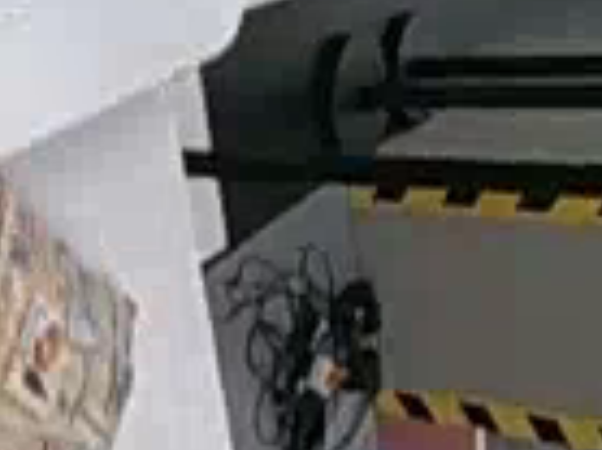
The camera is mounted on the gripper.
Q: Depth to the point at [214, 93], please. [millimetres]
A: 1862 mm
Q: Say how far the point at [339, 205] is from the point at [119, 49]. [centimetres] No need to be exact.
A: 195 cm
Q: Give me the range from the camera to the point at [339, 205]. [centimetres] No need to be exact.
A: 238 cm
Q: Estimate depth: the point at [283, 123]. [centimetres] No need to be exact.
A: 211 cm
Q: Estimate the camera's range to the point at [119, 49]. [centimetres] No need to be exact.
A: 45 cm
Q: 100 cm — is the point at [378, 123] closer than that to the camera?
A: no
